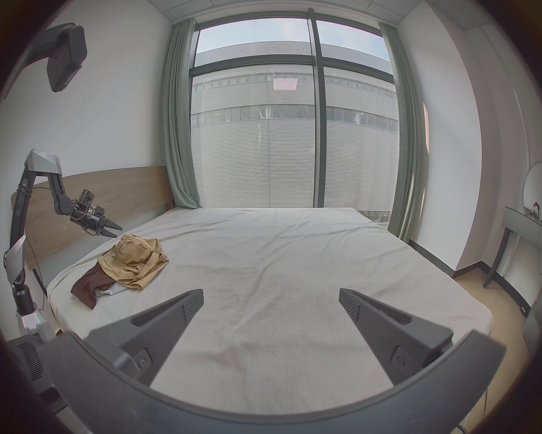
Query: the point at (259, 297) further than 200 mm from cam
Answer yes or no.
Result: Yes
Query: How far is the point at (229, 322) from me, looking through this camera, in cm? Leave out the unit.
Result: 32.8
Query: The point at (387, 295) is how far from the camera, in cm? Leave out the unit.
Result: 35.8
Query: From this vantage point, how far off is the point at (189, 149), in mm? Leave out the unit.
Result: 1291
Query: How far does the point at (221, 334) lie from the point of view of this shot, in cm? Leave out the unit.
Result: 29.2
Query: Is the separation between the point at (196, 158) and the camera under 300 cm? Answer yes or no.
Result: Yes
